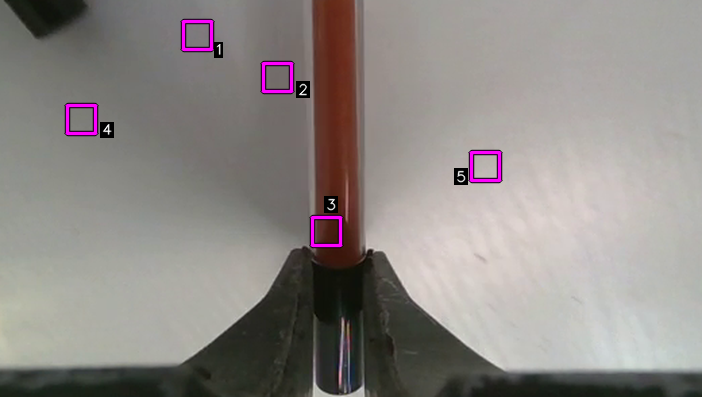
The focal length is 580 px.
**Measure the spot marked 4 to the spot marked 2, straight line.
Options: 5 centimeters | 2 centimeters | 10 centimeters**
5 centimeters

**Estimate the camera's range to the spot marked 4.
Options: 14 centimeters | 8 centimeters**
14 centimeters

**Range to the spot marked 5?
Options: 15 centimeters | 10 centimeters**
15 centimeters

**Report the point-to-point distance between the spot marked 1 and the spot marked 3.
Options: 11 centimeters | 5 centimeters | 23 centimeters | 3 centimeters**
5 centimeters

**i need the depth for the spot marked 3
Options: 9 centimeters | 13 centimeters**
13 centimeters

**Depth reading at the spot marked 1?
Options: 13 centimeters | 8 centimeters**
13 centimeters

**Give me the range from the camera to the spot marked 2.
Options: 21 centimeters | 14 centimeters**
14 centimeters

